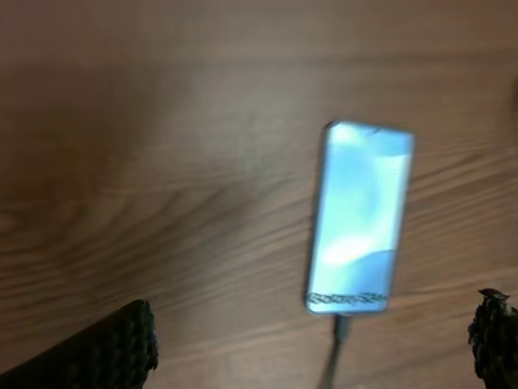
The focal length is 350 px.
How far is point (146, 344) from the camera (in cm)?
8.6
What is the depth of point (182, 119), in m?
0.245
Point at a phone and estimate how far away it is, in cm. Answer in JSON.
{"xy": [369, 150], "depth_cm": 28.3}
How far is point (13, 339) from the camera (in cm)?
23.1
